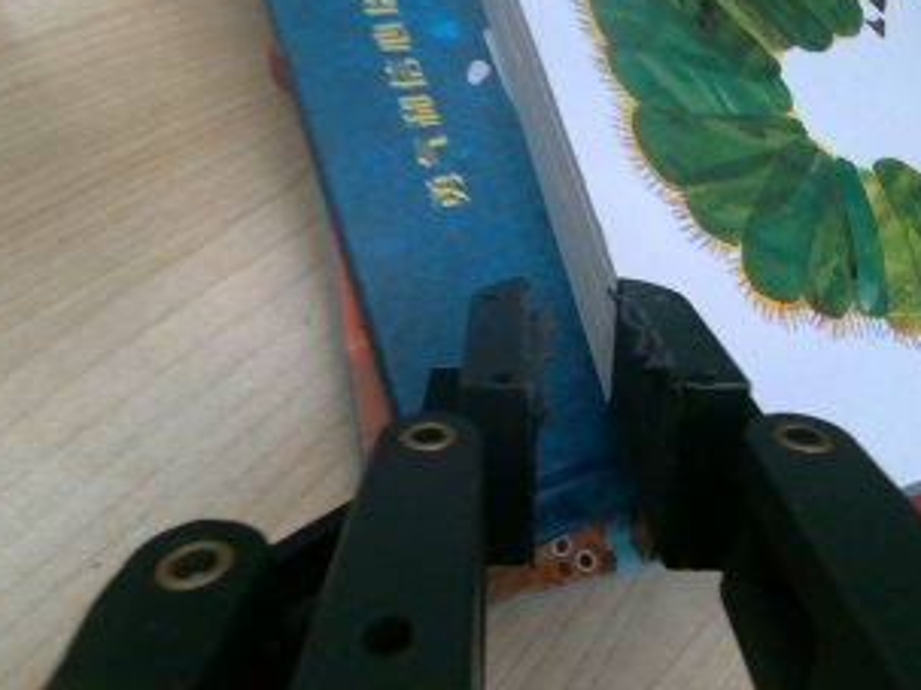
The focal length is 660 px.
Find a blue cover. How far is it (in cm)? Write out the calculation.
Pixel: (430, 183)
Opposite edges: (347, 267), (541, 205)
Size in the image = sqrt((541 - 347)^2 + (267 - 205)^2) = 204 px
Actual size: about 4.1 cm
Distance = focal length * actual size / size in the image = 660 * 4.1 / 204 = 13.3 cm
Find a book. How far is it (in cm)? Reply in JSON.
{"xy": [788, 168], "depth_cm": 13.4}
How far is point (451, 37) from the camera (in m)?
0.142
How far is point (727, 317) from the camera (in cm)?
10.6
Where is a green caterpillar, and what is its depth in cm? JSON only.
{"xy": [858, 244], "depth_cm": 13.1}
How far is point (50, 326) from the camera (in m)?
0.126
